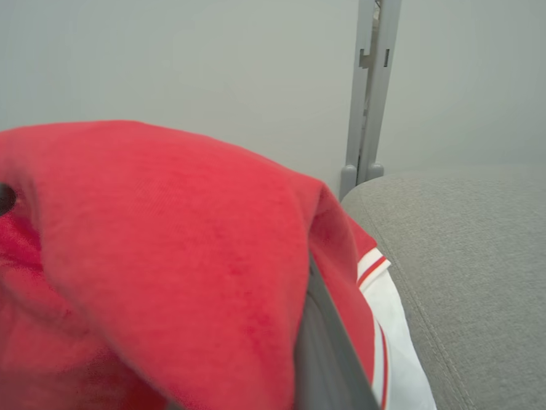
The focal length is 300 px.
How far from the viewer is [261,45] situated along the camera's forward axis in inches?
24.38

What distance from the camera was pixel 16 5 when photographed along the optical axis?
1.800 ft

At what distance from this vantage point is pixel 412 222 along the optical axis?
0.381 m

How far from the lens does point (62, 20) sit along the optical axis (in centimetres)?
56.9

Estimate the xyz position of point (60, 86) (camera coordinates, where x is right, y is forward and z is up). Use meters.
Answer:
(-0.471, 0.638, 0.263)

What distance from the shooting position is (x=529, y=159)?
2.546ft

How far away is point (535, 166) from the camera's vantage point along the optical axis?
1.554ft

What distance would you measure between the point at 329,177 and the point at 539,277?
53.4cm

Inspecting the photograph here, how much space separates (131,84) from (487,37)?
76.1 centimetres

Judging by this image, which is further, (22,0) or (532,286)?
(22,0)

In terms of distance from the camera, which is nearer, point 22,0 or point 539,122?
point 22,0

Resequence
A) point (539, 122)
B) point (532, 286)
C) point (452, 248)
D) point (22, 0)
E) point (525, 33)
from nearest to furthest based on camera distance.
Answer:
point (532, 286) < point (452, 248) < point (22, 0) < point (525, 33) < point (539, 122)

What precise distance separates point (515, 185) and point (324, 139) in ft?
1.319

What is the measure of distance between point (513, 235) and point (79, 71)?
80.5 cm

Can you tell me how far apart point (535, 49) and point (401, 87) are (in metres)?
0.288

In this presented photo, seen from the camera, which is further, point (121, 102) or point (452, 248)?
point (121, 102)

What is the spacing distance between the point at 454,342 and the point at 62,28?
813 mm

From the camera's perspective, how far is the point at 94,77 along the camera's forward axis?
63.3 cm

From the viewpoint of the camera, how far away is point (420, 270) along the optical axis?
323mm

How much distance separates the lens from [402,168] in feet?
2.563

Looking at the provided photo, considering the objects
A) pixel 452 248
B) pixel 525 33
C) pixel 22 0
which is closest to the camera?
pixel 452 248

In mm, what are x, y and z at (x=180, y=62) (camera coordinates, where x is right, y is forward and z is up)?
(-195, 627, 302)

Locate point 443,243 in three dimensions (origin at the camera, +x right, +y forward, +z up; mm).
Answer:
(188, 340, -42)
